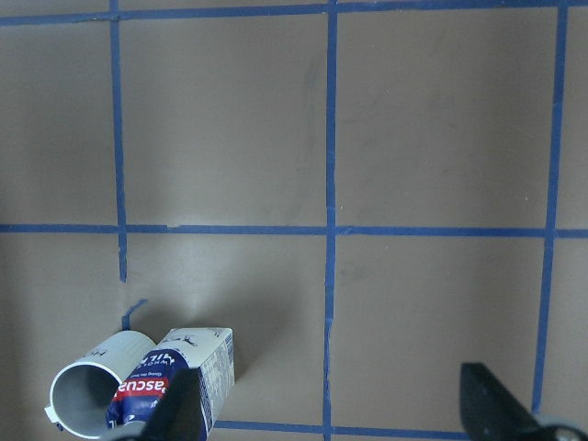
How much distance separates the camera from the spot at pixel 271,263 (centimetres)? Return JSON. Answer: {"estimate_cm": 48.9}
Distance from camera to the spot at pixel 397,424: does it exceed 30 centimeters? Return JSON. Answer: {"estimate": true}
Report the depth value at the spot at pixel 63,78. Answer in centimetres. Return JSON. Answer: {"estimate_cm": 48.3}
Along the viewing direction, how far away is the spot at pixel 328,94 (centimetres)? Return JSON. Answer: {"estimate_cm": 46.2}
Estimate depth: the spot at pixel 499,78. Answer in centimetres. Return JSON. Answer: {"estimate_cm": 44.7}
Tell me the distance between the spot at pixel 328,94 and the spot at pixel 116,36. Answer in centimetres. Return JSON. Answer: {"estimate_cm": 24.6}
How far does the camera sit from the spot at pixel 168,310 (centimetres)? Return JSON. Answer: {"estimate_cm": 50.6}
Find the distance between the spot at pixel 116,36 and the camera. Answer in centimetres. Return JSON. Answer: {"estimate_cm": 47.3}
